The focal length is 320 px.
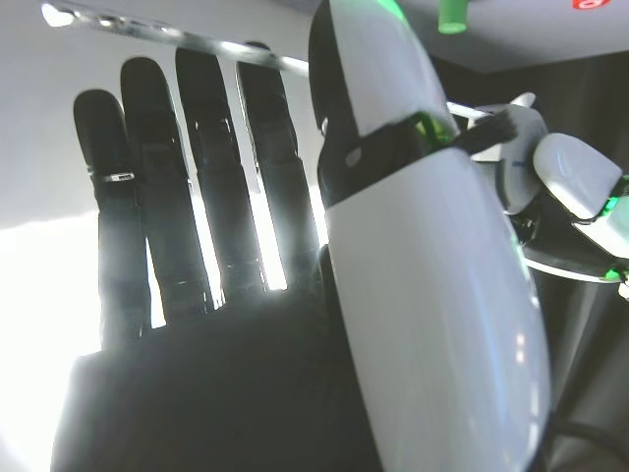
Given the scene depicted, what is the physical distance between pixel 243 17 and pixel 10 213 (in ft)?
0.876

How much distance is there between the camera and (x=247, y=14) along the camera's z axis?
0.975 ft

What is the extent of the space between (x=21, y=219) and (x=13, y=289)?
5.6cm

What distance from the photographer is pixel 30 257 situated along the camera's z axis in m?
0.235

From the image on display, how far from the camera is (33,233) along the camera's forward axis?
23.3 cm

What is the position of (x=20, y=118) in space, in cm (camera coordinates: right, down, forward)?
(-21.9, -9.9, 21.6)

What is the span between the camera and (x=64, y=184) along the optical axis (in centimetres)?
23.9

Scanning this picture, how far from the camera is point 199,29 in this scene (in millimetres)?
276

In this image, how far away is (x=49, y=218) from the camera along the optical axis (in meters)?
0.238

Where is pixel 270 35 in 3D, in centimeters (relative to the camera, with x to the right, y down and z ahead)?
(-4.7, -22.5, 31.6)

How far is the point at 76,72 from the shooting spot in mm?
230

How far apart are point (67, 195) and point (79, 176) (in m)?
0.018

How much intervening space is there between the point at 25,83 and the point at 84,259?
13.8 centimetres

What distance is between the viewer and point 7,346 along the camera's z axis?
236 millimetres

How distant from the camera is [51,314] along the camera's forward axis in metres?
0.250

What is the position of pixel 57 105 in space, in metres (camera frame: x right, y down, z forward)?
(-0.199, -0.113, 0.228)
